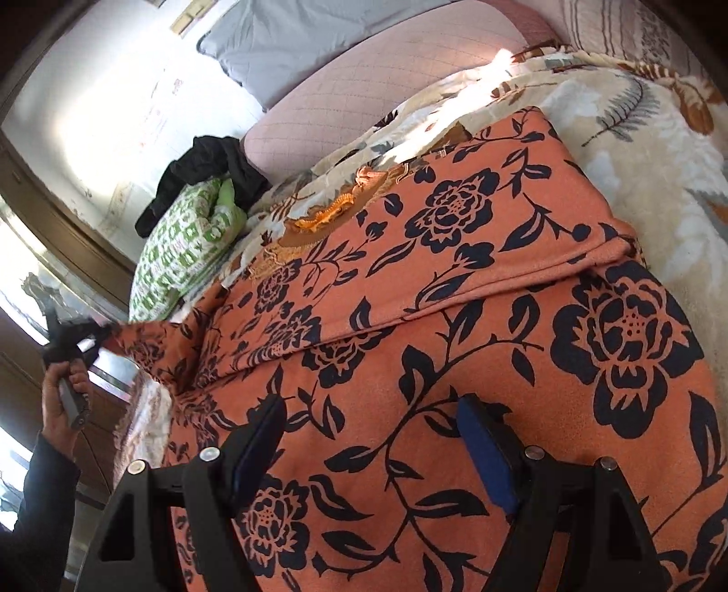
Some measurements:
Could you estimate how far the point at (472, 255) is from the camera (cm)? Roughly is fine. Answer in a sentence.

The range from the camera to the point at (472, 255) is 14 centimetres.

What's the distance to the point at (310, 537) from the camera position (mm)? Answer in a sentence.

Relative to the camera, the point at (310, 537) sits at a depth of 109 millimetres.

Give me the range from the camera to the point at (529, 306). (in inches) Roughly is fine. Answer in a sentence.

The point at (529, 306) is at a depth of 5 inches.

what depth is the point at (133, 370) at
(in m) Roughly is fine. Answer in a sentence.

The range from the camera to the point at (133, 370) is 0.89 metres.

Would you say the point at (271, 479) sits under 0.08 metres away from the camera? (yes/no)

No.

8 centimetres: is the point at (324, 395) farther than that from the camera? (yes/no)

Yes.

